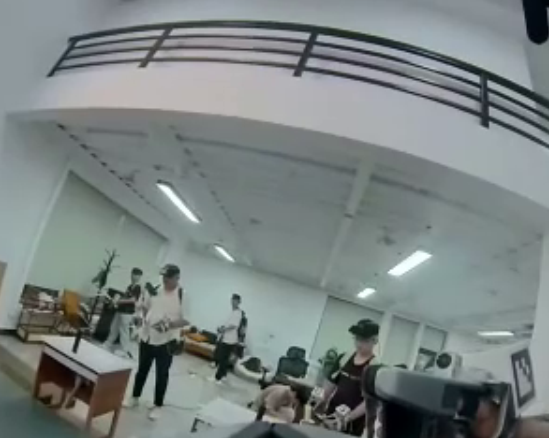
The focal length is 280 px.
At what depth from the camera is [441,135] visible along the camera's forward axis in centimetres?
175.6

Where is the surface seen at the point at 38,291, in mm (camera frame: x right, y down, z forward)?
(-3393, 848, 3234)

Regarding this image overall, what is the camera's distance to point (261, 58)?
2.379m

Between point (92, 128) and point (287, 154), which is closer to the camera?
point (287, 154)

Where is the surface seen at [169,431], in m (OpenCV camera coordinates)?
(-1.011, 1.956, 2.050)

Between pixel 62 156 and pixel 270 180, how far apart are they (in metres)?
2.900

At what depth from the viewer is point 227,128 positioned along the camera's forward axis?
2.147 m

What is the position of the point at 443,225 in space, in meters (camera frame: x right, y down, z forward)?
(1.695, 0.002, 2.658)

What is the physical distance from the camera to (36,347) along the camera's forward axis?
8.950 ft

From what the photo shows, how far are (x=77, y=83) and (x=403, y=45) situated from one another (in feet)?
9.623

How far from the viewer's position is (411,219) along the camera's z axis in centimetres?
281.7

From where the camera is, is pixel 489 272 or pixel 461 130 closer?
pixel 461 130

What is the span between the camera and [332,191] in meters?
2.884

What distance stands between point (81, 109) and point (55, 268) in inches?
102.94

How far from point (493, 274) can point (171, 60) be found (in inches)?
169.22

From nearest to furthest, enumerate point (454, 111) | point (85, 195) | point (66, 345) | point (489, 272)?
point (66, 345) < point (454, 111) < point (489, 272) < point (85, 195)

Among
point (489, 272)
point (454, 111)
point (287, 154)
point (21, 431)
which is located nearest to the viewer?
point (21, 431)

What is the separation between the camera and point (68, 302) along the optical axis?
3.562 meters

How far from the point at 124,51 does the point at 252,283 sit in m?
3.764

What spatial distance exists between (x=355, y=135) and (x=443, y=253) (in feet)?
7.396

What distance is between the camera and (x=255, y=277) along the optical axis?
4793 millimetres

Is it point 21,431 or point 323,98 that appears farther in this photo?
point 323,98

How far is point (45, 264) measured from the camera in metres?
3.377
